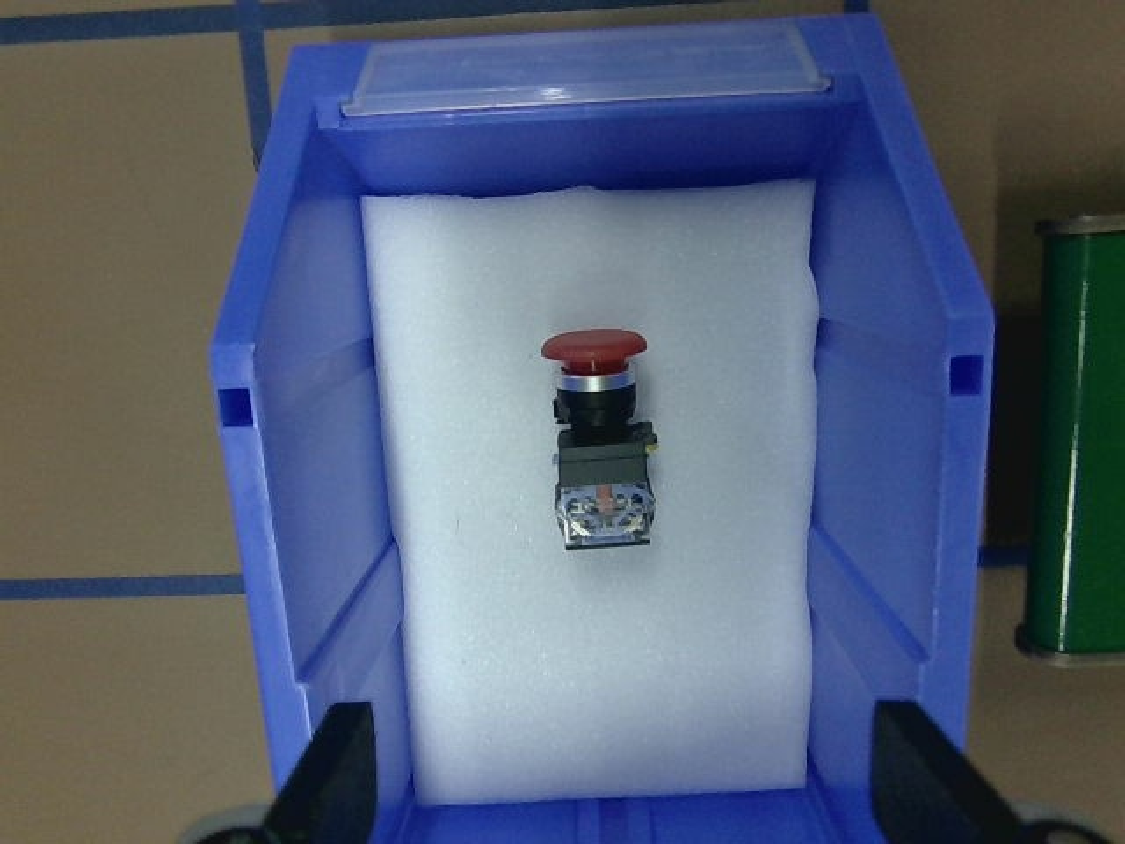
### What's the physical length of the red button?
0.034 m.

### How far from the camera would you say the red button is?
0.283 m.

